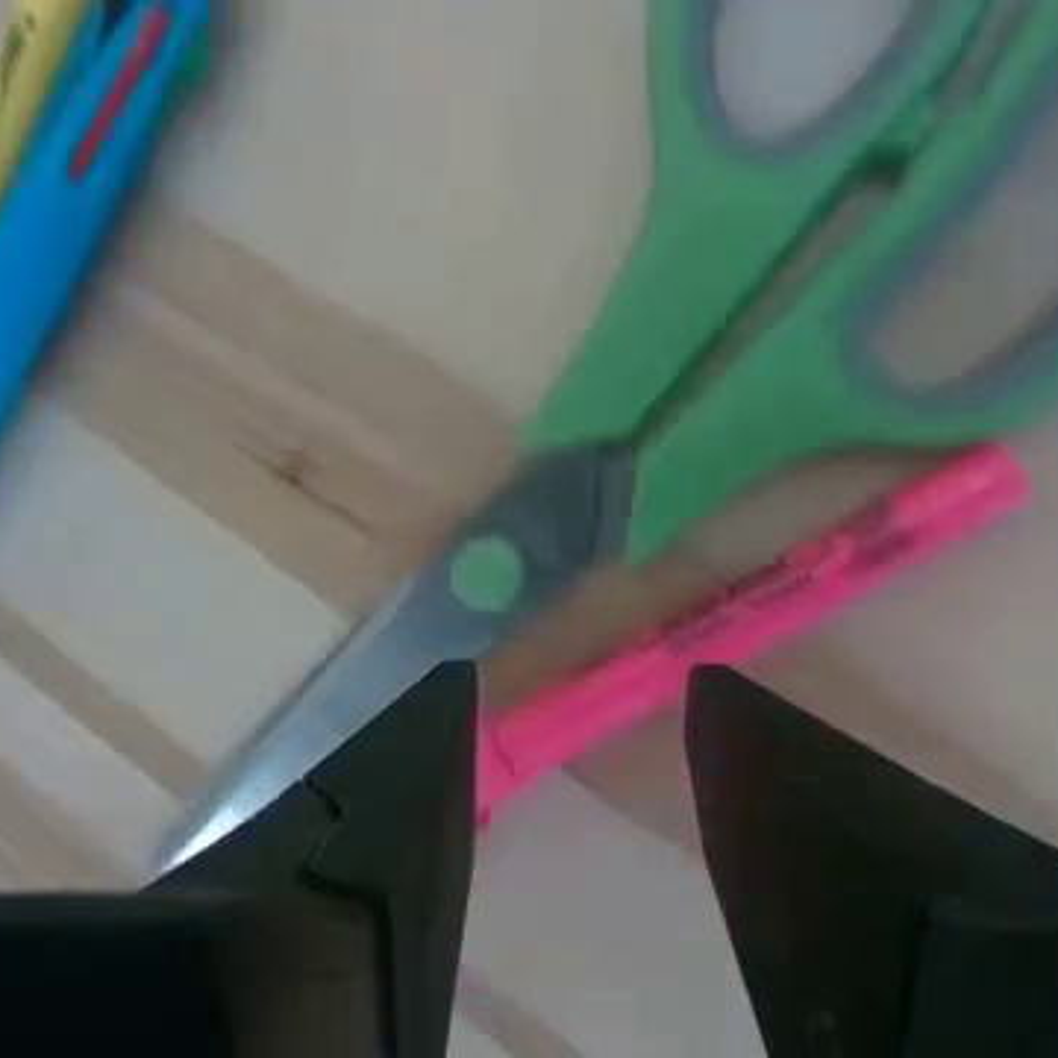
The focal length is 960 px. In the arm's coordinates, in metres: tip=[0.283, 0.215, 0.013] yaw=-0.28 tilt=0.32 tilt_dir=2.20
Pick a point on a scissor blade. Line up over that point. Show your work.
Scissor blade: at (553, 518)
Where the gripper would land: (616, 638)
Offset right in the image ≈ -0.008 m
Offset up in the image ≈ 0.017 m
Image right, in the arm's axes = (cos(yaw), sin(yaw)) = (cos(-0.28), sin(-0.28)) = (0.961, -0.276)
Image up, in the arm's axes = (-sin(yaw), cos(yaw)) = (0.276, 0.961)
Move = offset right * image right + offset up * image up = -0.008 * (0.961, -0.276) + 0.017 * (0.276, 0.961) = (-0.003, 0.019) m
Goal = tip + move = (0.283, 0.215) + (-0.003, 0.019) = (0.280, 0.234) m
Distance to move = sqrt((-0.003)^2 + 0.019^2) = 0.019 m
Lined up already (within 0.02 m)? 0.019 < 0.02, so yes
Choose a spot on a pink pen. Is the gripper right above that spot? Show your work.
Pink pen: at (780, 601)
Where the gripper would land: (616, 638)
Offset right in the image ≈ 0.022 m
Offset up in the image ≈ 0.007 m
Image right, in the arm's axes = (cos(yaw), sin(yaw)) = (cos(-0.28), sin(-0.28)) = (0.961, -0.276)
Image up, in the arm's axes = (-sin(yaw), cos(yaw)) = (0.276, 0.961)
Move = offset right * image right + offset up * image up = 0.022 * (0.961, -0.276) + 0.007 * (0.276, 0.961) = (0.023, 0.001) m
Goal = tip + move = (0.283, 0.215) + (0.023, 0.001) = (0.306, 0.216) m
Distance to move = sqrt(0.023^2 + 0.001^2) = 0.023 m
Lined up (within 0.02 m)? 0.023 >= 0.02, so no
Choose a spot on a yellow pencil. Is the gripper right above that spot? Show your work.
Yellow pencil: at (16, 83)
Where the gripper would land: (616, 638)
Offset right in the image ≈ -0.087 m
Offset up in the image ≈ 0.078 m
Image right, in the arm's axes = (cos(yaw), sin(yaw)) = (cos(-0.28), sin(-0.28)) = (0.961, -0.276)
Image up, in the arm's axes = (-sin(yaw), cos(yaw)) = (0.276, 0.961)
Move = offset right * image right + offset up * image up = -0.087 * (0.961, -0.276) + 0.078 * (0.276, 0.961) = (-0.062, 0.099) m
Goal = tip + move = (0.283, 0.215) + (-0.062, 0.099) = (0.221, 0.314) m
Distance to move = sqrt((-0.062)^2 + 0.099^2) = 0.117 m
Lined up (within 0.02 m)? 0.117 >= 0.02, so no
